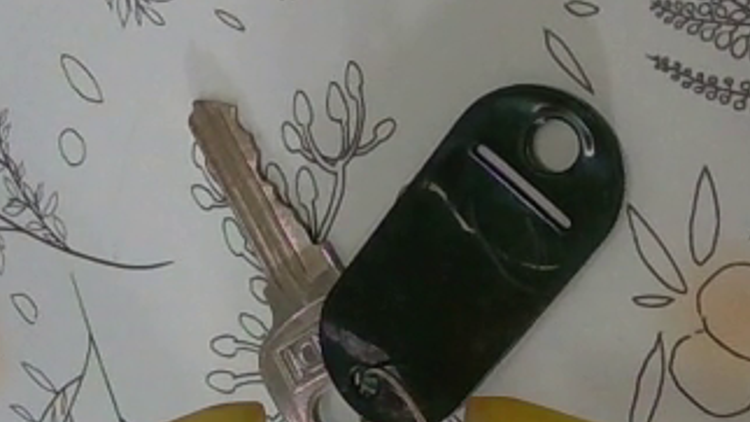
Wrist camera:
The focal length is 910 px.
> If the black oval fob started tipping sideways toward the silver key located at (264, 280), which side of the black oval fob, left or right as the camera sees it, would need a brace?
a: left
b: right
a
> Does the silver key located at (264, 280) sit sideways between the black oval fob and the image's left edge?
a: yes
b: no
a
